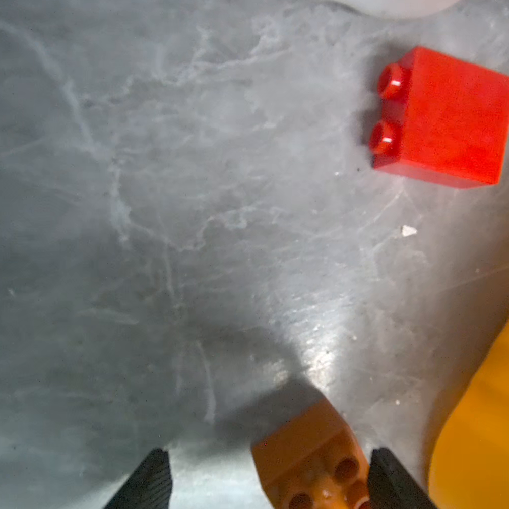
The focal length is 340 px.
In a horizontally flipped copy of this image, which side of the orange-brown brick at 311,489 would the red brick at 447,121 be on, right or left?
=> Left.
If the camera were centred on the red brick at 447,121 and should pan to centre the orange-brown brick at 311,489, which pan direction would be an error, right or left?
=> Right.
